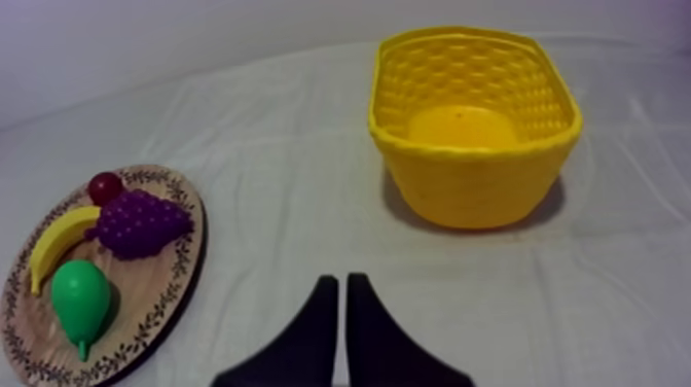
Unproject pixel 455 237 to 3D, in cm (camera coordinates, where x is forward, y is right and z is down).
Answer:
(34.8, 8.7, 3.8)

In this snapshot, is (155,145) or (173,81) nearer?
(155,145)

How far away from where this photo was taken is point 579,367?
0.813 feet

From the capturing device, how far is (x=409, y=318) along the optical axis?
299mm

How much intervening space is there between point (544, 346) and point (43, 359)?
0.457m

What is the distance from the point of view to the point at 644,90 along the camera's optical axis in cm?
48.0

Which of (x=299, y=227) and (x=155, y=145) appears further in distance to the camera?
(x=155, y=145)

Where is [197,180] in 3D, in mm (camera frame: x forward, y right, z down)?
(441, -186, -17)

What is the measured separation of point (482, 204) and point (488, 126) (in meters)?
0.172

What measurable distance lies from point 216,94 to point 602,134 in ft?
1.793

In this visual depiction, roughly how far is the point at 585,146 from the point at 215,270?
422 millimetres

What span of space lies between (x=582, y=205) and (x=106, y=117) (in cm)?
72.1

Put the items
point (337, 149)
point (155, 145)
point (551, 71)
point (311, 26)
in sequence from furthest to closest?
point (311, 26), point (155, 145), point (337, 149), point (551, 71)

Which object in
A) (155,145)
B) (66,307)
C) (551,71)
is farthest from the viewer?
(155,145)

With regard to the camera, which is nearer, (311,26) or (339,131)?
(339,131)

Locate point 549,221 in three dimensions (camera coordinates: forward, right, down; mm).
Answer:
(345, 181, 25)

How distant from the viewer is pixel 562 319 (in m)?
0.277

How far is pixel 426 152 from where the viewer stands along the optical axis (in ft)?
0.910

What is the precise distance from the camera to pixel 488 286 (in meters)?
0.310

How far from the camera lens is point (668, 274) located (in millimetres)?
283

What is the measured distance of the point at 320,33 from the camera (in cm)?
60.8

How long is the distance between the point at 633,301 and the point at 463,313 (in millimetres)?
156

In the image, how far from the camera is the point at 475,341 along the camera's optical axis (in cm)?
27.8
